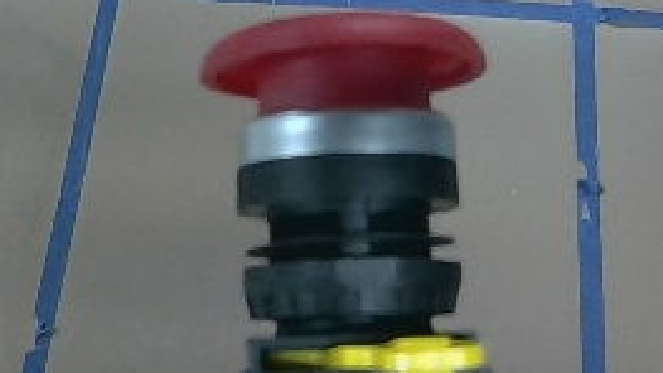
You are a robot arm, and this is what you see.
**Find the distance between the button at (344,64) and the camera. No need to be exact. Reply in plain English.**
Along the camera's viewing axis, the button at (344,64) is 144 millimetres out.

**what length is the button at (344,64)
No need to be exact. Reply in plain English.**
From one end to the other, the button at (344,64) is roughly 36 millimetres.

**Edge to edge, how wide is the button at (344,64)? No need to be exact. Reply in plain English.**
The real-world width of the button at (344,64) is close to 12 millimetres.

